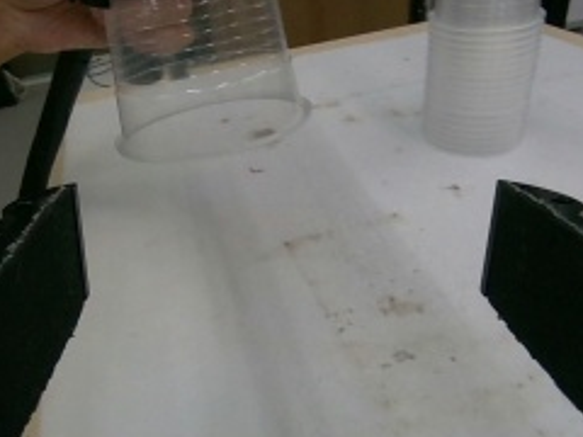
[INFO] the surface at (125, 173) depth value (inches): 15.9
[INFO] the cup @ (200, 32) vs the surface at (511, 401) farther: surface at (511, 401)
